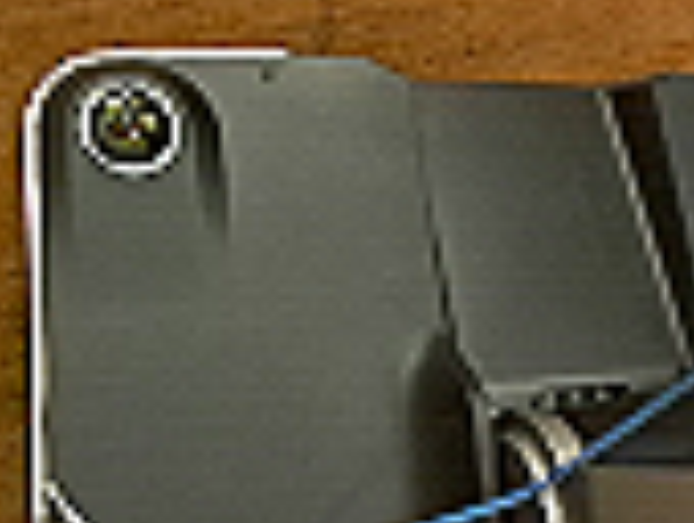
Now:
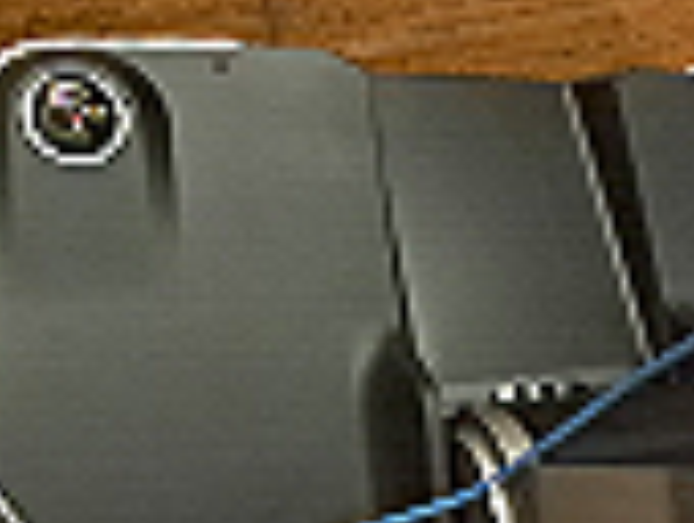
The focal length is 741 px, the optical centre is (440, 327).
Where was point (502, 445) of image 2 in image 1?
[551, 445]
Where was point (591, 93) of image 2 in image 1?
[630, 101]
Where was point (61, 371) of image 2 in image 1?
[119, 375]
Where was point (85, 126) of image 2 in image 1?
[142, 134]
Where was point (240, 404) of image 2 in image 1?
[292, 407]
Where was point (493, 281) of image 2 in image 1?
[534, 285]
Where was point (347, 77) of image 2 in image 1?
[388, 85]
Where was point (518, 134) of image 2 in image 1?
[556, 139]
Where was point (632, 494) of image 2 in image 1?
[689, 495]
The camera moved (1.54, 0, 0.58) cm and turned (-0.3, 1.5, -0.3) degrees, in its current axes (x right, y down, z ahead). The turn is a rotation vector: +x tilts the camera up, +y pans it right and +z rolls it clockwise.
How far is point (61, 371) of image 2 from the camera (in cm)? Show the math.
In image 1: (119, 375)
Lens distortion: small
With the camera's turn undone = (119, 375) rotated by (0.3, -1.5, 0.3) degrees = (96, 370)
Parallax in x = 96 - 61 = 35 px
Pixels from centre = 96 - 440 = -344 px
Depth = (focal length * move right - pixels from centre * move ahead) / parallax = (741 * 1.54 - (-344) * 0.58) / 35 = (1141.14 - (-199.52)) / 35 = 1340.66 / 35 = 38.3 cm
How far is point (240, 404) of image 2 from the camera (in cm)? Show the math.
In image 1: (292, 407)
Lens distortion: small
With the camera's turn undone = (292, 407) rotated by (0.3, -1.5, 0.3) degrees = (271, 403)
Parallax in x = 271 - 240 = 31 px
Pixels from centre = 271 - 440 = -169 px
Depth = (focal length * move right - pixels from centre * move ahead) / parallax = (741 * 1.54 - (-169) * 0.58) / 31 = (1141.14 - (-98.02)) / 31 = 1239.16 / 31 = 40.0 cm
